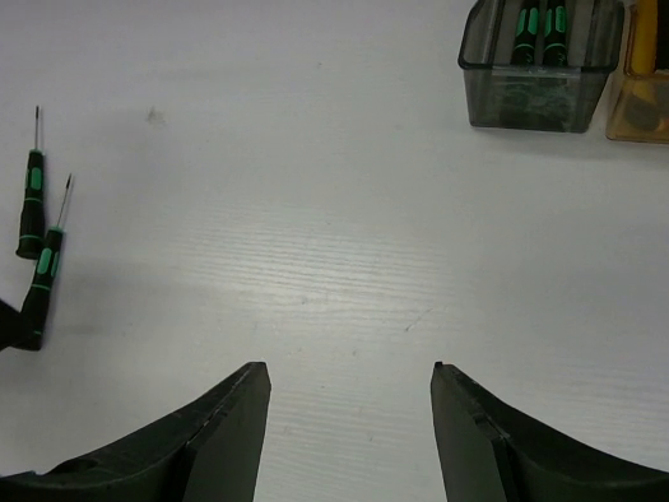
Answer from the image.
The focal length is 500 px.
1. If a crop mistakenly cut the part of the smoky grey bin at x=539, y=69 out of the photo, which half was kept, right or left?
left
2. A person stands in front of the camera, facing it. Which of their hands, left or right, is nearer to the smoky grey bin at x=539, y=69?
left
